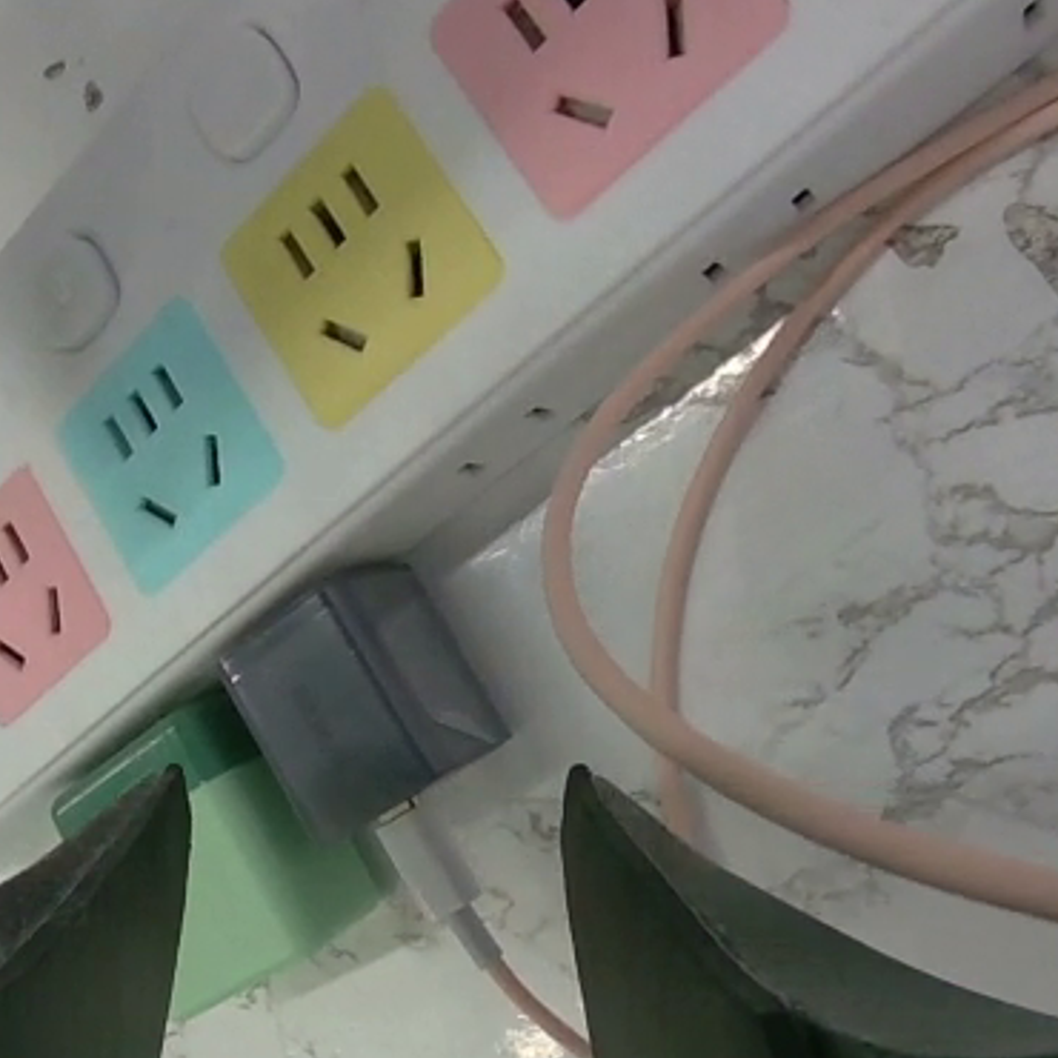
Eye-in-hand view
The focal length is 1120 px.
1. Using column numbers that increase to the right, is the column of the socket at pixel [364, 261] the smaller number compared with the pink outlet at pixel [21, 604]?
no
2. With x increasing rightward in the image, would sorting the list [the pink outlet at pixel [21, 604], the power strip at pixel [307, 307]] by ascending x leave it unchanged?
yes
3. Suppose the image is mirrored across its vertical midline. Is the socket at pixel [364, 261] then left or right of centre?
right
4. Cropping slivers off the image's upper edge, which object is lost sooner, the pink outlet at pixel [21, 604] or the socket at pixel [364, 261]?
the socket
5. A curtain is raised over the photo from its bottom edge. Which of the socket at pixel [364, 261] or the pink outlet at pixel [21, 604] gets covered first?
the pink outlet
